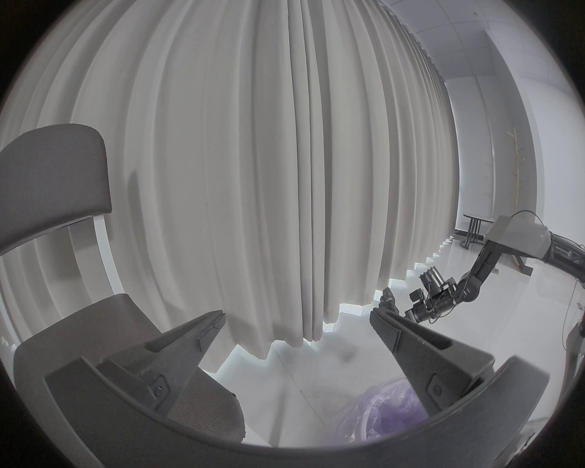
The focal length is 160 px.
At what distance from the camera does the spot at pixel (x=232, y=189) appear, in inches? Estimated at 13.6 in.
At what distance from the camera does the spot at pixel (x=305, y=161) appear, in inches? Estimated at 15.9 in.
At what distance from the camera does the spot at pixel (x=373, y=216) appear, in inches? Estimated at 25.4 in.
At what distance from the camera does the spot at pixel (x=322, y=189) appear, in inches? Estimated at 17.6 in.
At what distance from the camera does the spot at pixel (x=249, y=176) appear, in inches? Estimated at 16.1 in.
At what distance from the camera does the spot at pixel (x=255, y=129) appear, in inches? Estimated at 16.0 in.
